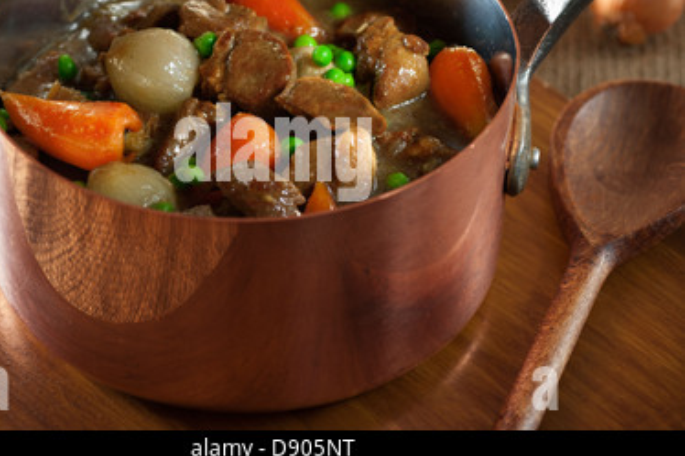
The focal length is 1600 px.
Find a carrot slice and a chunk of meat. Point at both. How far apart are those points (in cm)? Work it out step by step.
Carrot slice: at (74, 127), depth ≈ 50.9 cm
Chunk of meat: at (330, 103), depth ≈ 52.4 cm
Difference across the image ≈ 8.3 cm
Depth difference = 52.4 − 50.9 = 1.5 cm
Straight-line distance = √(difference across the image² + depth difference²) = √(8.3² + 1.5²) = 8.4 cm
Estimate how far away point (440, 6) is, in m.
0.563
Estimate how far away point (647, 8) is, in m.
0.734
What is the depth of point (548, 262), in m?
0.551
